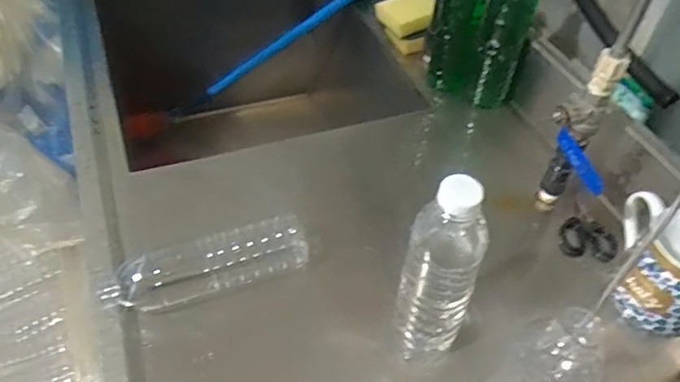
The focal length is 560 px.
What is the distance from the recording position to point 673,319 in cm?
55.0

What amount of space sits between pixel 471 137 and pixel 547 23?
0.229 meters

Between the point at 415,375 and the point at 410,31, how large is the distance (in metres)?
0.540

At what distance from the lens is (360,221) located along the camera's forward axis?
2.995 feet

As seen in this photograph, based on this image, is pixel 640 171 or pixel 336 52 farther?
pixel 336 52

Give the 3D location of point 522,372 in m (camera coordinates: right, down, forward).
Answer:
(0.147, 0.146, 0.452)

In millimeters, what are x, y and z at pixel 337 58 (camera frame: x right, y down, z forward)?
(-7, -307, 1298)

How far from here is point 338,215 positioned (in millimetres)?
895

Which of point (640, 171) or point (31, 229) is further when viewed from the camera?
point (31, 229)

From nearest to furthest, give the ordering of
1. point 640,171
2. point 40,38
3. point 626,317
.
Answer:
point 626,317 → point 640,171 → point 40,38

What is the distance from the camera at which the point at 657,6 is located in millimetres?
653

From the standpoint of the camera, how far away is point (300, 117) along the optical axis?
137.2cm

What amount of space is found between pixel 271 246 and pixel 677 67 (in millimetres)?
515

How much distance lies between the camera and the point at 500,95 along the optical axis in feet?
2.624

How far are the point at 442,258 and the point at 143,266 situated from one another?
0.975 ft

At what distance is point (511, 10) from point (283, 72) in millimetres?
679

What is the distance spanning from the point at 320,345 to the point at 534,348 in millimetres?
250

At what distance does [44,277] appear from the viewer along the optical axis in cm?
96.5

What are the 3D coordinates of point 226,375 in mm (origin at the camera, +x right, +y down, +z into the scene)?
(-108, 176, 537)

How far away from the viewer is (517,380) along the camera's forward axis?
17.84 inches

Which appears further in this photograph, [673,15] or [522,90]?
[522,90]

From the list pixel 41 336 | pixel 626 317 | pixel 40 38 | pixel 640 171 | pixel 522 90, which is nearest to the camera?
pixel 626 317

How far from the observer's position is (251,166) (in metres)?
0.771
